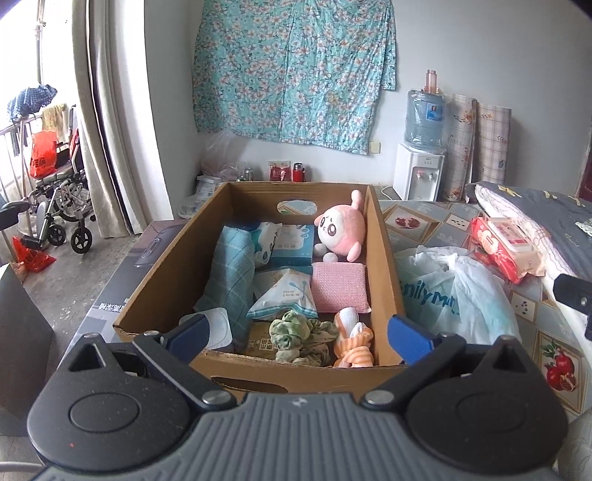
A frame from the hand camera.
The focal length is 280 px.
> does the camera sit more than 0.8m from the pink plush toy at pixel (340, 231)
no
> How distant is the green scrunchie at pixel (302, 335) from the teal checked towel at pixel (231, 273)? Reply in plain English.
That's roughly 0.12m.
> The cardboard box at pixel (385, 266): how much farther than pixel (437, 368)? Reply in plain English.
The cardboard box at pixel (385, 266) sits 0.23m further back.
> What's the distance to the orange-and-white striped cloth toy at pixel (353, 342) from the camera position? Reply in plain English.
It's about 0.29m away.
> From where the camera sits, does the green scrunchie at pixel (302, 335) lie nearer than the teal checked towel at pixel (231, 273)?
yes
